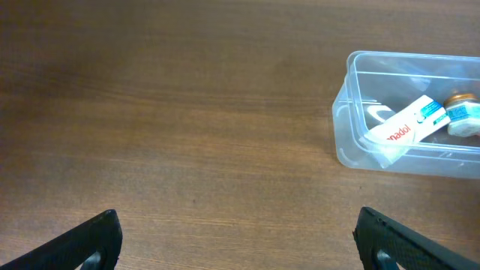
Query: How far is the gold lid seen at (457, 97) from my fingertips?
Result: Around 16 in, I'd say.
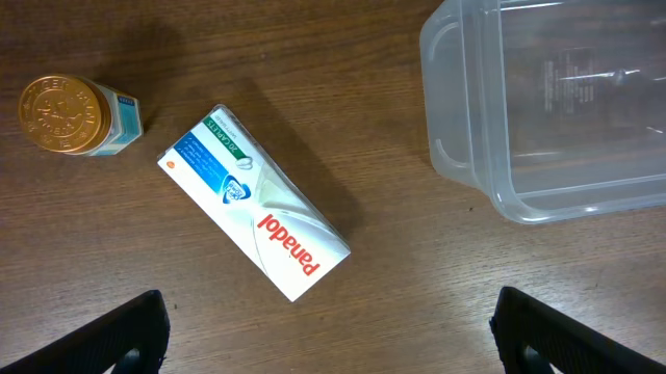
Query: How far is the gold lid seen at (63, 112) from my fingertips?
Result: Around 7 in, I'd say.
